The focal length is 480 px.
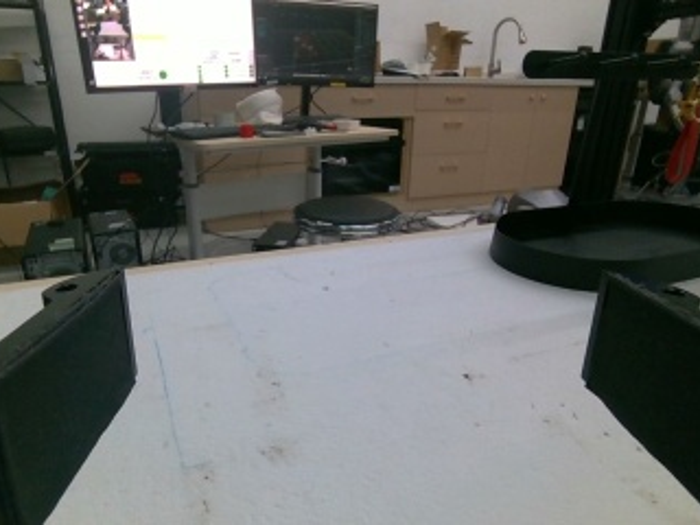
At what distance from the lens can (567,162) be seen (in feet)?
11.013

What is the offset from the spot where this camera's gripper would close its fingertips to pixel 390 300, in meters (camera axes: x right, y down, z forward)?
(0.032, 0.023, 0.274)

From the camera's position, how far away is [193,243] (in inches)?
70.37

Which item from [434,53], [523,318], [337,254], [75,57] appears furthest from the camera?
[434,53]

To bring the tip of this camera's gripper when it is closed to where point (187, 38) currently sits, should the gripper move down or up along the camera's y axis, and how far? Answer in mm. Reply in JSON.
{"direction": "up", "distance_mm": 769}

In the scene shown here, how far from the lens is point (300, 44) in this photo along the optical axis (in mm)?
1824

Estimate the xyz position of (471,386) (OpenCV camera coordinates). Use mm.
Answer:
(69, 71, 280)

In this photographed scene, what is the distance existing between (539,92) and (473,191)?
2.394 ft

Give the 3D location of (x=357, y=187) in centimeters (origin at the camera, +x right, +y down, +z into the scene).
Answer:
(4.0, -46.2, 293.0)

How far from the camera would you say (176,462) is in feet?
0.692

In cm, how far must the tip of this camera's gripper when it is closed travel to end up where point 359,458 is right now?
13.6

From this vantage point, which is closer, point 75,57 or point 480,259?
point 480,259

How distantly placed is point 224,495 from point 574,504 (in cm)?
14.6

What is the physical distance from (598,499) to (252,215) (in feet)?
6.381

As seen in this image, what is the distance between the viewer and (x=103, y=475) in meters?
0.201

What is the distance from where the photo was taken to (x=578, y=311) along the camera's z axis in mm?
383

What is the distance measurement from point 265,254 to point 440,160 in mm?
2650

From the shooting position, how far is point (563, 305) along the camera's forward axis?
393 mm

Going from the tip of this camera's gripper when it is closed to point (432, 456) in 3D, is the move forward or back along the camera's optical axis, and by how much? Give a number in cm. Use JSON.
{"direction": "forward", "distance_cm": 11.1}

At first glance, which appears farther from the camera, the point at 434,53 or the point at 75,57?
the point at 434,53

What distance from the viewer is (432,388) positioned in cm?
27.7

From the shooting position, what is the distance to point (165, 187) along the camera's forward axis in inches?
95.98

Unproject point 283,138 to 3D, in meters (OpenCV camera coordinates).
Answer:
(-0.215, -0.394, 1.504)

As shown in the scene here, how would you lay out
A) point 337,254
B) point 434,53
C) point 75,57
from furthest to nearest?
point 434,53 → point 75,57 → point 337,254

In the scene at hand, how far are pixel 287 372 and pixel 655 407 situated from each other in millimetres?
225

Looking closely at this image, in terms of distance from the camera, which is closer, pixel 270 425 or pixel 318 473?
pixel 318 473

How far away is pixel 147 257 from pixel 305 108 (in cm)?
100.3
